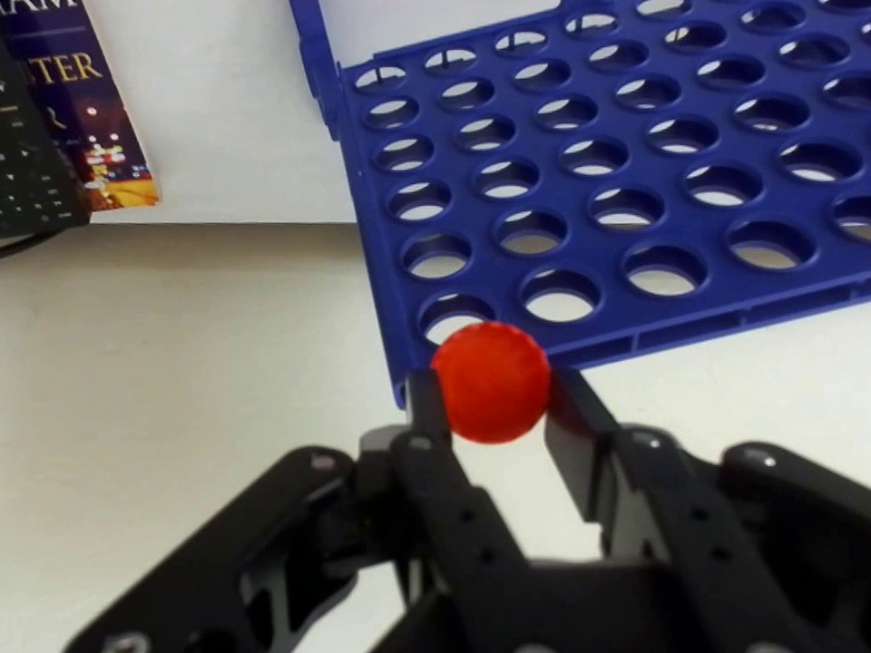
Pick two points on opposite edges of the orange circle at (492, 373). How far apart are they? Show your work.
Physical size ≈ 3.1 cm
Endpoints: (477, 323), (513, 440)
Size in the image = √((513 − 477)² + (440 − 323)²) = 122 px
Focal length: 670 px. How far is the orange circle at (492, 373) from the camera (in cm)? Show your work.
Depth = focal length × physical size / size in the image = 670 × 3.1 / 122 = 17.0 cm
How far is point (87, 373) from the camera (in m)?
0.408
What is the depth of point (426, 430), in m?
0.131
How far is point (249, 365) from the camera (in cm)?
42.5
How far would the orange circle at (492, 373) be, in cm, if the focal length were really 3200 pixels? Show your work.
Depth = focal length × physical size / size in the image = 3200 × 3.1 / 122 = 81.3 cm
